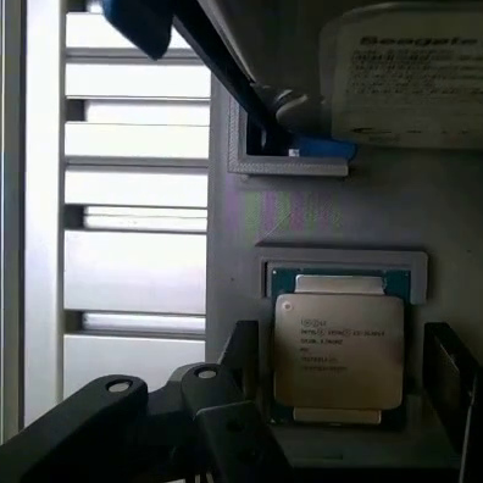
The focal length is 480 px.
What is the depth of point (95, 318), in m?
0.179
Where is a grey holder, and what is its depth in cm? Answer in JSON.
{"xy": [342, 261], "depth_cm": 15.5}
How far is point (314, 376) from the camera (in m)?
0.151
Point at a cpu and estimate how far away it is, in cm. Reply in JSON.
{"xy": [337, 348], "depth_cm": 15.0}
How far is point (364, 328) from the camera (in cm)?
15.0
